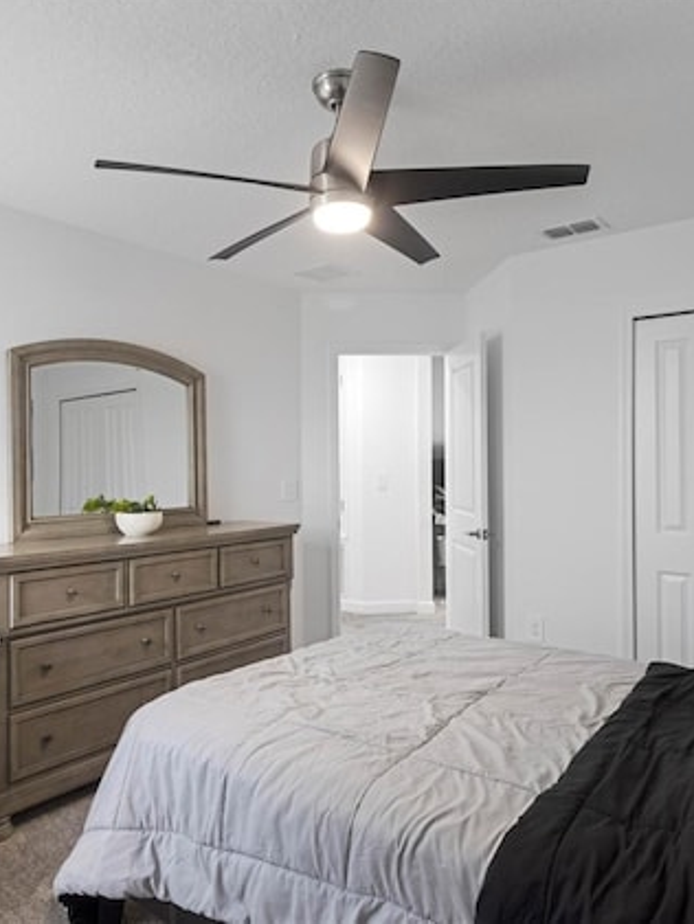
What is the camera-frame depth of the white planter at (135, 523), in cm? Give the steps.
Edges: (114, 523), (163, 521)
Physical span across the view ≈ 22.8 cm
Span in the image = sqrt((163 - 114)^2 + (523 - 521)^2) = 49 px
Focal length ≈ 730 px
Depth = focal length * physical span / span in the image = 730 * 22.8 / 49 = 339.7 cm
